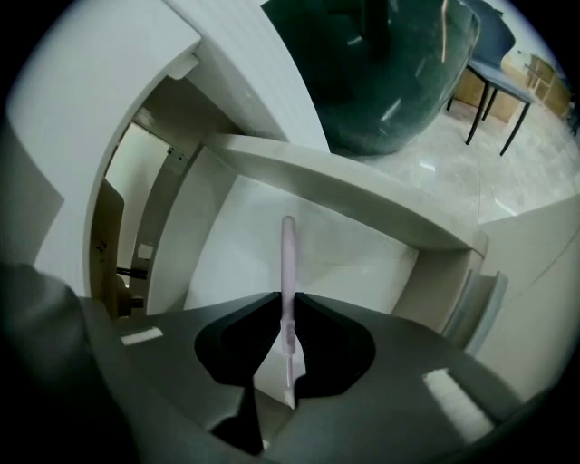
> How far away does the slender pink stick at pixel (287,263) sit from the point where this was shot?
10.0 cm
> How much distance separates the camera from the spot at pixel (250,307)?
8.1 cm
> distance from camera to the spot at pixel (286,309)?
10.1 cm
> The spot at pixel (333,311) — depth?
7.6 cm
